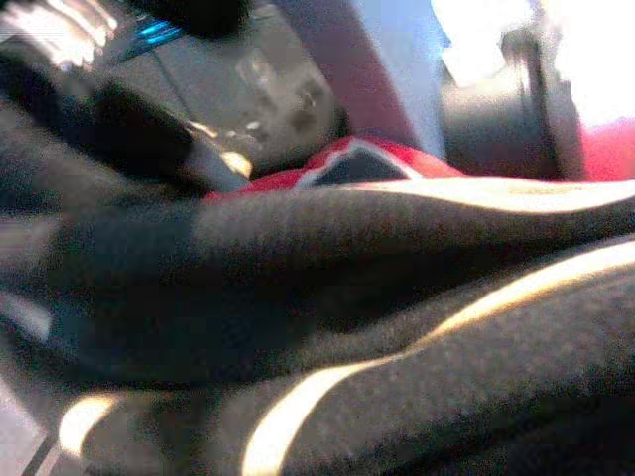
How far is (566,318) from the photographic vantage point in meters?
0.058

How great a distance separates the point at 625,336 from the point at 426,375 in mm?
27

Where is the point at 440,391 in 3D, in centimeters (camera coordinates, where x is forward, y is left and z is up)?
(5.9, -1.8, -2.3)

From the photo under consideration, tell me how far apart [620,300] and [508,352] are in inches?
0.65

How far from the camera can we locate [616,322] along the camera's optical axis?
0.055 metres

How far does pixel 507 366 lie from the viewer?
0.197 ft

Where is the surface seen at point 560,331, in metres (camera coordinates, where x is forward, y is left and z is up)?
(0.058, -0.035, -0.014)

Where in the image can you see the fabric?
[397, 298]

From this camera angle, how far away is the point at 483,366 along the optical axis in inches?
2.33

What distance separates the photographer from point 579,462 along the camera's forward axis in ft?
0.194

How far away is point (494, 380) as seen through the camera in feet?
0.199

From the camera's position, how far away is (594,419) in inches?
2.36

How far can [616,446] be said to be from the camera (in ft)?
0.190
